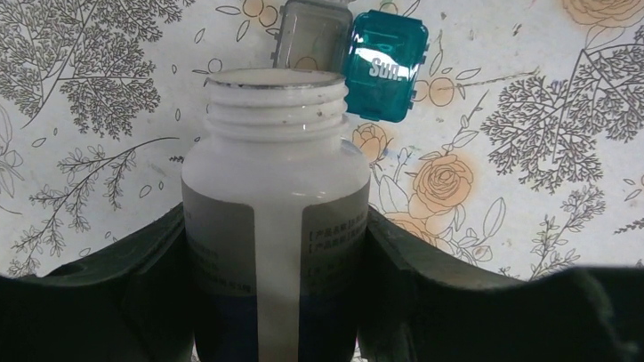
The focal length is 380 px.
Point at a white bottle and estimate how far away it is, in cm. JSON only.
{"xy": [276, 174], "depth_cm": 8.3}
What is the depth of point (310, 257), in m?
0.088
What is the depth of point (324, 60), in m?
0.171
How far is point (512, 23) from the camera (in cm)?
16.0
